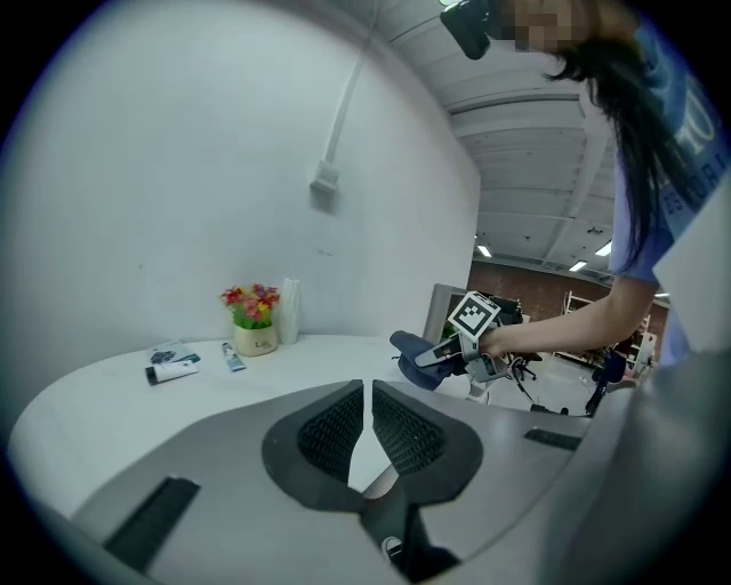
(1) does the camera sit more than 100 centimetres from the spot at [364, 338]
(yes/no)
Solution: No.
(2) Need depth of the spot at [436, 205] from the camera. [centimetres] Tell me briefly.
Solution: It's 109.7 centimetres away.
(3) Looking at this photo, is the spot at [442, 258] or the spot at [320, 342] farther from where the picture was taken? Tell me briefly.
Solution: The spot at [442, 258], by depth.
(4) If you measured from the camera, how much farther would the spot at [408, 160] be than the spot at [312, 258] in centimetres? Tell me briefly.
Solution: Around 21.4 centimetres deeper.
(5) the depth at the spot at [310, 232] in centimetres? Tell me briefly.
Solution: Looks like 57.1 centimetres.
